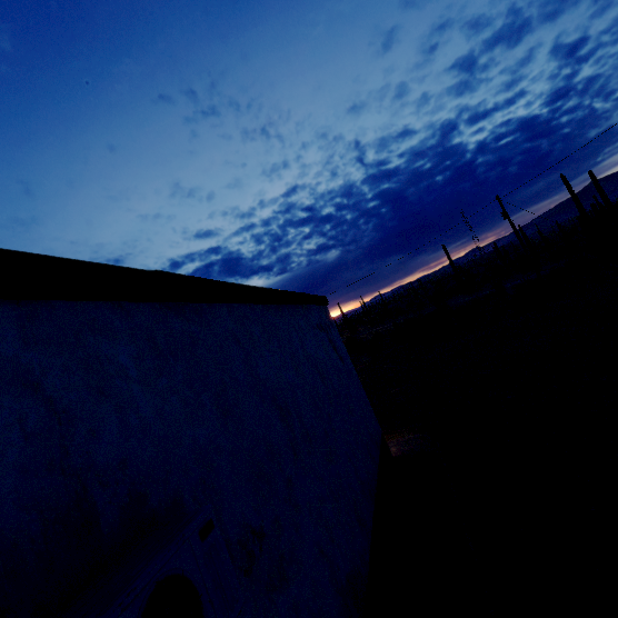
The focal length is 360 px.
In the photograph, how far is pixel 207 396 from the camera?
317cm

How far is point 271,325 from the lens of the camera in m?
5.55

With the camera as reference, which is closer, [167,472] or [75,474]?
[75,474]

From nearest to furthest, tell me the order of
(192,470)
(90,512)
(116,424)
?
1. (90,512)
2. (116,424)
3. (192,470)

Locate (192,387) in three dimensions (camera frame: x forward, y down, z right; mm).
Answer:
(3031, 681, -1004)

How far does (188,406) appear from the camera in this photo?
9.43 ft

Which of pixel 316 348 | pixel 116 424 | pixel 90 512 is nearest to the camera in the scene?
pixel 90 512

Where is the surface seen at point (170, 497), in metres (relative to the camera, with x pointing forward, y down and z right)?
(2.33, 1.24, -0.91)

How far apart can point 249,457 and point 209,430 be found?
63cm

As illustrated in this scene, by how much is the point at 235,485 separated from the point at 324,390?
12.5 ft

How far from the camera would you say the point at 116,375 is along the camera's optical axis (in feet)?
7.59

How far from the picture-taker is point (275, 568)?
10.1 ft

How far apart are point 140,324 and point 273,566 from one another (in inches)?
91.8

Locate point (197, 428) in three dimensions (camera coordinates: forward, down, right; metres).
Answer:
(2.86, 0.97, -0.91)

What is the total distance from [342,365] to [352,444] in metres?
2.59

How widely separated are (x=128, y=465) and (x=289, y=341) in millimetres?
3989

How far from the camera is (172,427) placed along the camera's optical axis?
2.61m

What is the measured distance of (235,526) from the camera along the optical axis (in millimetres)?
2813

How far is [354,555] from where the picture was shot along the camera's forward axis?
15.7ft

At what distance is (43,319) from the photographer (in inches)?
78.2

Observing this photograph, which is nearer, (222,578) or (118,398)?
(222,578)

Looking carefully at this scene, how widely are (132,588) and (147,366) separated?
1466 millimetres

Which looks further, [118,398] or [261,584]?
[261,584]
